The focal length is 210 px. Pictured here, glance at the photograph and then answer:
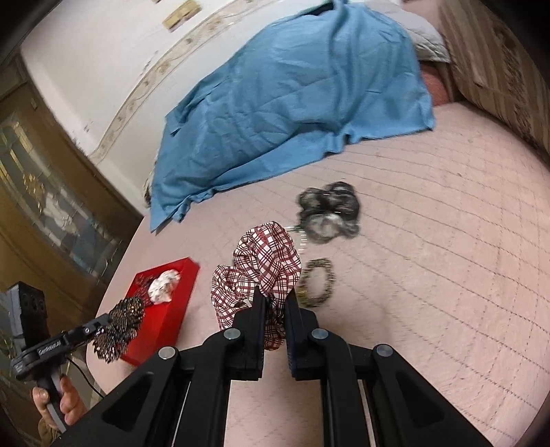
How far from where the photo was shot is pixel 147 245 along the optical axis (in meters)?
0.669

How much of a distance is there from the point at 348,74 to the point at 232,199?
0.428 m

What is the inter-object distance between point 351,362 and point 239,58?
2.570 feet

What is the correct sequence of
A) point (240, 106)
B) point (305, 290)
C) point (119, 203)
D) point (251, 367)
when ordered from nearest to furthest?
point (251, 367)
point (305, 290)
point (240, 106)
point (119, 203)

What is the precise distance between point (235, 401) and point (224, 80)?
0.880 meters

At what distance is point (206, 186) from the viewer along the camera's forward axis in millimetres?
647

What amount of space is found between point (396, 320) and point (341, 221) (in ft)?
0.471

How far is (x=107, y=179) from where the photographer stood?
1.026m

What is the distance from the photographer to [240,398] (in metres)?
0.188

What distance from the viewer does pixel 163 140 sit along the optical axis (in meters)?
0.780

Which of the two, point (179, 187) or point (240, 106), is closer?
point (240, 106)

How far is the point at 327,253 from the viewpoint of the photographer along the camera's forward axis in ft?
0.903

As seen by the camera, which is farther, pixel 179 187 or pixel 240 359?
pixel 179 187

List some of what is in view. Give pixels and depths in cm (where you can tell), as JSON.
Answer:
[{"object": "leopard-print hair tie", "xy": [318, 283]}, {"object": "grey-black scrunchie", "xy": [329, 211], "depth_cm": 27.7}, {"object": "red plaid scrunchie", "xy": [265, 268], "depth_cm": 11.7}]

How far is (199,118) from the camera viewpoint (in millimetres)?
607

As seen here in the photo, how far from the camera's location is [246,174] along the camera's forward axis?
21.93 inches

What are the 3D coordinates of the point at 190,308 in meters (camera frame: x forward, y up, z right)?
(0.342, -0.126, -0.144)

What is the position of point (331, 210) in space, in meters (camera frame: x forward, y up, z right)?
(0.275, 0.037, 0.080)
